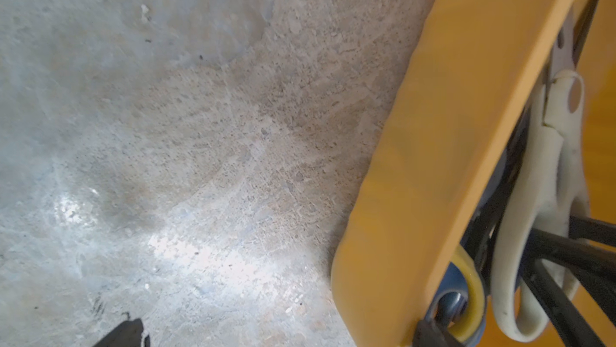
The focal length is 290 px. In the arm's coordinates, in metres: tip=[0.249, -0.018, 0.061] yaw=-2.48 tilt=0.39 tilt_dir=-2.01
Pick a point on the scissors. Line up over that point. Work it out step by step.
Scissors: pixel (550, 195)
Going straight down, the gripper lands at: (246, 248)
Gap right in the picture ~ 0.131 m
Gap up in the picture ~ 0.026 m
Picture right, in the arm's axes = (cos(yaw), sin(yaw)) = (cos(-2.48), sin(-2.48)) = (-0.789, -0.614)
Picture up, in the arm's axes = (-sin(yaw), cos(yaw)) = (0.614, -0.789)
Move = gap right * picture right + gap up * picture up = 0.131 * (-0.789, -0.614) + 0.026 * (0.614, -0.789) = (-0.087, -0.101) m
Target = tip + move = (0.249, -0.018) + (-0.087, -0.101) = (0.162, -0.119) m
Distance to move = sqrt((-0.087)**2 + (-0.101)**2) = 0.133 m
Already lined up (within 0.02 m)? 0.133 >= 0.02, so no
